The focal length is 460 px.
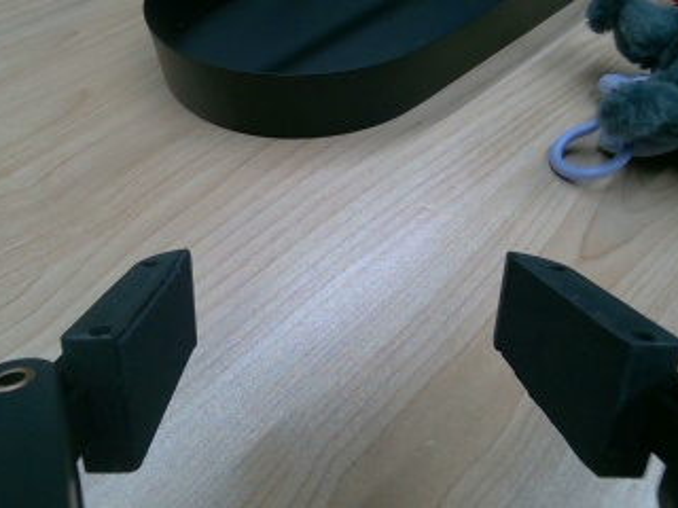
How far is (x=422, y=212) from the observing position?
17.3 cm

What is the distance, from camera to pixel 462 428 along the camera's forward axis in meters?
0.127

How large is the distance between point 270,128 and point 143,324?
13.9 centimetres

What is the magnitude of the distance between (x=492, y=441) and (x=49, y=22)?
31.9 centimetres

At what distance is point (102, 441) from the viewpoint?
0.067 meters

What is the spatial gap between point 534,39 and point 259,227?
7.13 inches

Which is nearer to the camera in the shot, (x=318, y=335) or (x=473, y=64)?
(x=318, y=335)

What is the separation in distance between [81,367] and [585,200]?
17.5cm

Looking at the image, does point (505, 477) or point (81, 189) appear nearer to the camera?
point (505, 477)

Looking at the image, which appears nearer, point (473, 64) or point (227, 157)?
point (227, 157)

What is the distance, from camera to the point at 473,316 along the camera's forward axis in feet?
0.483

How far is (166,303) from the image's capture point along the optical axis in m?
0.080

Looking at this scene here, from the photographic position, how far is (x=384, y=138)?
197 mm

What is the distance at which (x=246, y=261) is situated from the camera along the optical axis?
0.521ft

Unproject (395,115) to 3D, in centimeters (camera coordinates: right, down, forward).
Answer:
(2.4, -6.1, 20.4)

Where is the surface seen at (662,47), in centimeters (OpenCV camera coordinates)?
(12.6, -8.1, 19.0)

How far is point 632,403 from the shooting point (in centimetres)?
6.9
